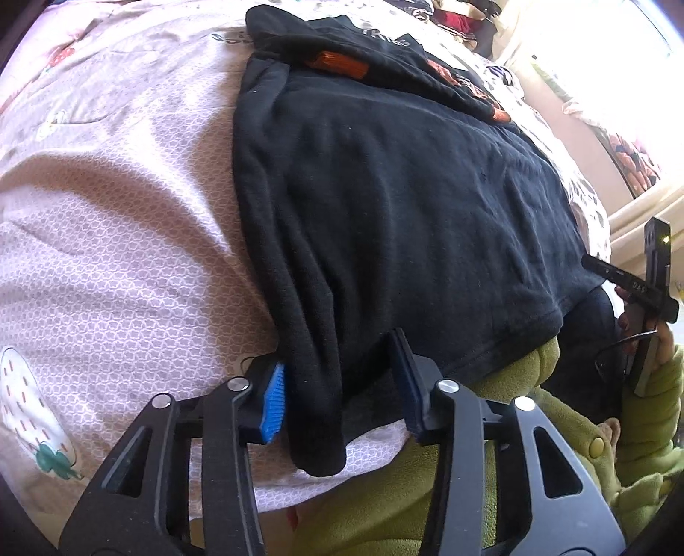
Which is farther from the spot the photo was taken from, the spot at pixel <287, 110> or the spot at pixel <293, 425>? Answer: The more distant is the spot at pixel <287, 110>.
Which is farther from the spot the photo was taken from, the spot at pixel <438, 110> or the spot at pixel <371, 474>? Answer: The more distant is the spot at pixel <438, 110>.
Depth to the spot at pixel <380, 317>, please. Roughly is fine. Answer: Looks like 11 cm.
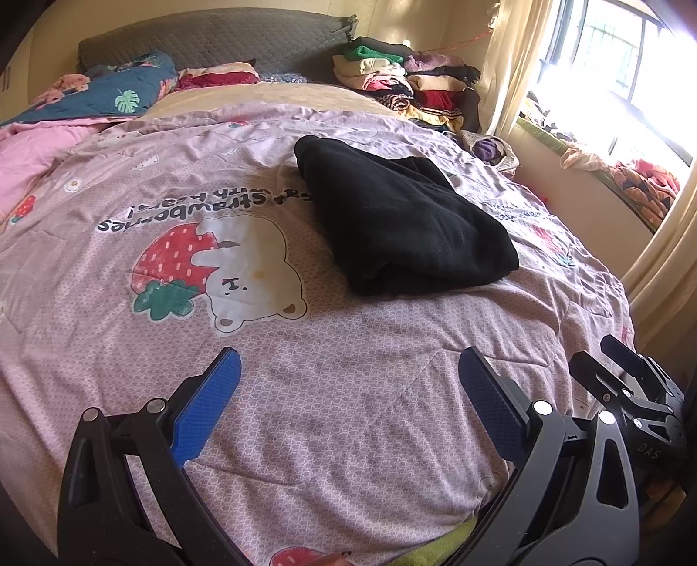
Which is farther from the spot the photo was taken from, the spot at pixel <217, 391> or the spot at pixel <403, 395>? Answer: The more distant is the spot at pixel <403, 395>.
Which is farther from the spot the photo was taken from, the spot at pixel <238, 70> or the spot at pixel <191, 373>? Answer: The more distant is the spot at pixel <238, 70>.
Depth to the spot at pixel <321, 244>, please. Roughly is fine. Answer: Looks like 25 cm.
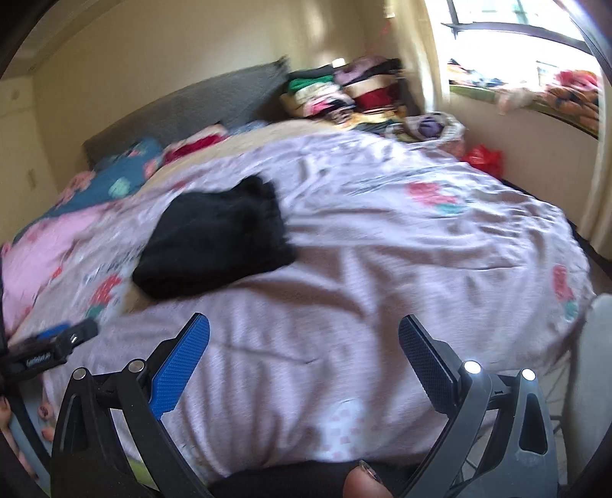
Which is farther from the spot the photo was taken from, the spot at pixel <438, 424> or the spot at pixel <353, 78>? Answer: The more distant is the spot at pixel <353, 78>.
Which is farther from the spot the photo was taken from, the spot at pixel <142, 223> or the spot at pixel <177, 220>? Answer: The more distant is the spot at pixel <142, 223>.
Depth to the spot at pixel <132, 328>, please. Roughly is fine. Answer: Looks like 21 cm.
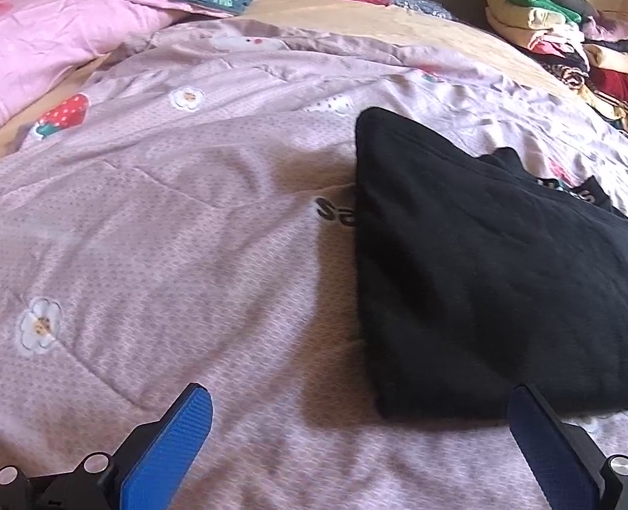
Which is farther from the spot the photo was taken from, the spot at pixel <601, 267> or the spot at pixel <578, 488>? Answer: The more distant is the spot at pixel <601, 267>.
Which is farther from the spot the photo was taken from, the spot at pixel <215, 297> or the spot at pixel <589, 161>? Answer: The more distant is the spot at pixel <589, 161>.
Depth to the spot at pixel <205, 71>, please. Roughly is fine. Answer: Looks like 37 cm.
